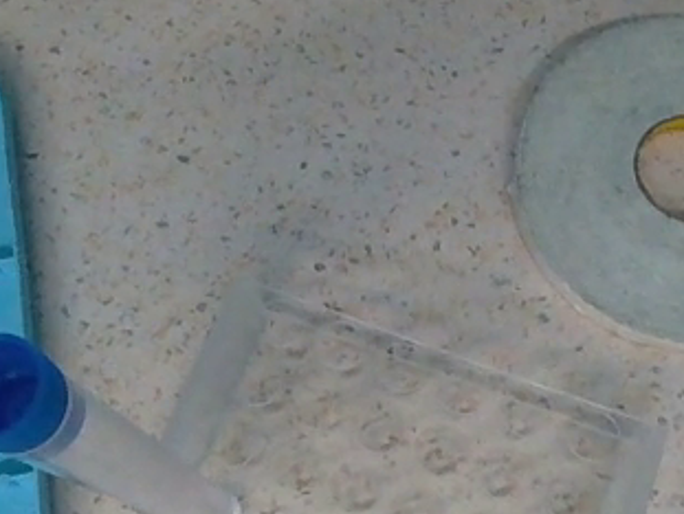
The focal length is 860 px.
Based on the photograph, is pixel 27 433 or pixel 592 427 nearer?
pixel 27 433

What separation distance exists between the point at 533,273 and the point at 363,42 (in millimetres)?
110

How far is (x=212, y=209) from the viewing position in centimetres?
30.7

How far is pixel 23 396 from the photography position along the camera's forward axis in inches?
4.64

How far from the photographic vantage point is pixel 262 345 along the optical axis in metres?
0.286

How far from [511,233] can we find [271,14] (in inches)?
5.03

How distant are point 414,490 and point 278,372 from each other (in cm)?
5.8

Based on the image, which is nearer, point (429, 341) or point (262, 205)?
point (429, 341)

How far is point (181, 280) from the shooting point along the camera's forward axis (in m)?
0.298

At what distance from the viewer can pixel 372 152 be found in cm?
31.1

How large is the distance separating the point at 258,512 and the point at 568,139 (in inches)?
6.40

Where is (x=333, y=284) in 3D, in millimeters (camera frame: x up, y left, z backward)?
(-10, 3, -293)

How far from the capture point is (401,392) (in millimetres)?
277

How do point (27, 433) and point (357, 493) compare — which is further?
point (357, 493)

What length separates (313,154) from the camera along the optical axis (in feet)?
1.025

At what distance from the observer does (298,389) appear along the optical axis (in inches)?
11.02

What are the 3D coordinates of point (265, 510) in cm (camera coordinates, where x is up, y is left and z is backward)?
(-8.0, 2.4, -26.7)

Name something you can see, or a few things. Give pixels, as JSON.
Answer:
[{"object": "clear tube rack", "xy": [412, 440]}]
